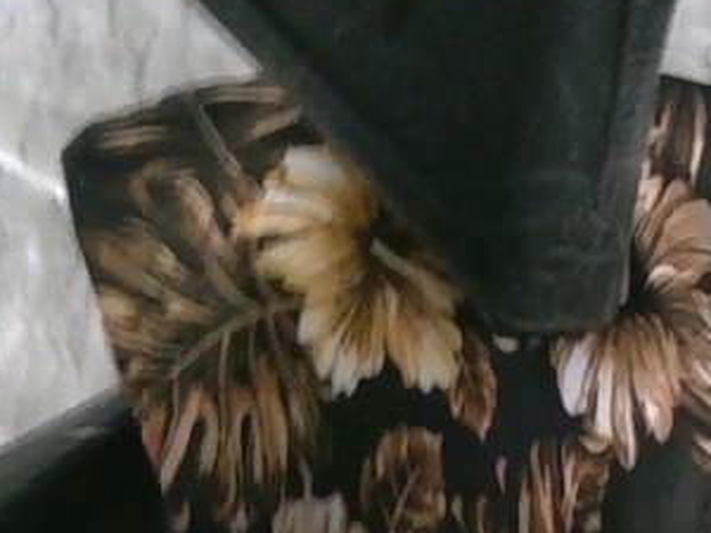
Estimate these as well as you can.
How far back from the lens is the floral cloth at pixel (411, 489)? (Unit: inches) 4 in
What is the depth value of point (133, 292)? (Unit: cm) 9 cm
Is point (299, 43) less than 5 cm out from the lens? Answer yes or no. no
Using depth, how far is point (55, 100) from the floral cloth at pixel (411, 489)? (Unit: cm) 11 cm
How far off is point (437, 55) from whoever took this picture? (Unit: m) 0.09 m
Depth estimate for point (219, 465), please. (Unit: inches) 4 in
